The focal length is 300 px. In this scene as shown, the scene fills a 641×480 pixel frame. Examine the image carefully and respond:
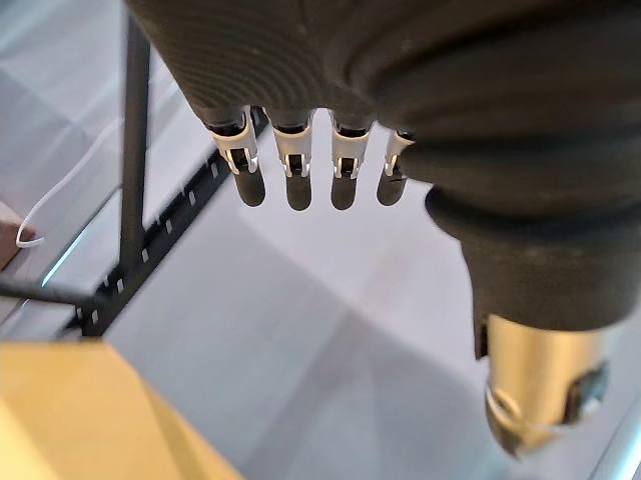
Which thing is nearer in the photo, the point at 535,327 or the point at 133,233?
the point at 535,327

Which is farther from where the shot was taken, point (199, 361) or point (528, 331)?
point (199, 361)

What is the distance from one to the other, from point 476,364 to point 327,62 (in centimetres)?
71.4

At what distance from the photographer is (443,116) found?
0.063 metres

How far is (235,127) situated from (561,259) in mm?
123

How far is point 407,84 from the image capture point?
0.060 meters

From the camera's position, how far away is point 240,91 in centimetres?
7.3

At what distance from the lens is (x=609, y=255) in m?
0.081

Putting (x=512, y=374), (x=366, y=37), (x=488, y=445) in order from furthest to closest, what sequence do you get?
(x=488, y=445) > (x=512, y=374) > (x=366, y=37)

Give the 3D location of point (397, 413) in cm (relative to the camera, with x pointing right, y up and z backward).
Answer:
(14.0, -33.9, -63.0)

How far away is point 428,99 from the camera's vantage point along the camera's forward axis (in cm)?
6.1

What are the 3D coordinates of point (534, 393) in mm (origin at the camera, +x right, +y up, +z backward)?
(85, -59, -125)

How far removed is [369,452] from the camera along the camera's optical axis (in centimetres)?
61.5

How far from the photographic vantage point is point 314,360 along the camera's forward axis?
67.6cm

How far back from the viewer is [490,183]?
0.065 metres

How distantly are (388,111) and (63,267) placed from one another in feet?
3.462

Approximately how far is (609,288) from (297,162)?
150mm

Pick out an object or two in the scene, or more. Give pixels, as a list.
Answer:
- dark upright post (133, 150)
